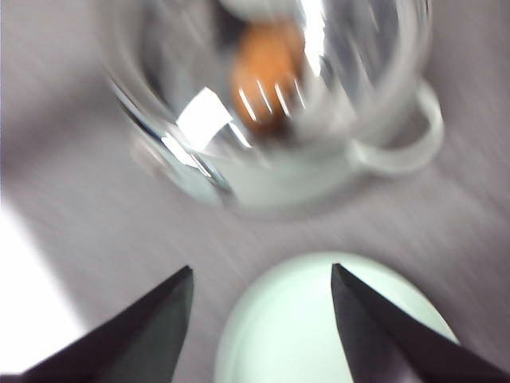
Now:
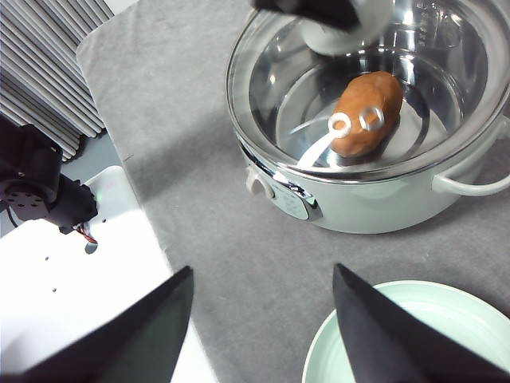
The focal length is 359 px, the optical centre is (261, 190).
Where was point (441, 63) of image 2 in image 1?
[350, 29]
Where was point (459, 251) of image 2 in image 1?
[368, 224]
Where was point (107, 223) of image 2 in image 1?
out of view
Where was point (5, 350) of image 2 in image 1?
out of view
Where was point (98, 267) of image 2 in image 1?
out of view
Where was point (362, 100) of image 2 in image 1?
[273, 66]
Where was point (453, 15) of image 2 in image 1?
out of view
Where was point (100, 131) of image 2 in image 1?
out of view
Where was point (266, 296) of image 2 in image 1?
hidden
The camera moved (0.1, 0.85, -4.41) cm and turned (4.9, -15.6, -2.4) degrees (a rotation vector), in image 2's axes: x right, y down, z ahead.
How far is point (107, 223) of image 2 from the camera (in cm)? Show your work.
Match in image 1: out of view, so can't triangulate
Depth ≈ 49.2 cm
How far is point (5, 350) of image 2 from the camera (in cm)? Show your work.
Match in image 1: out of view, so can't triangulate
Depth ≈ 45.1 cm
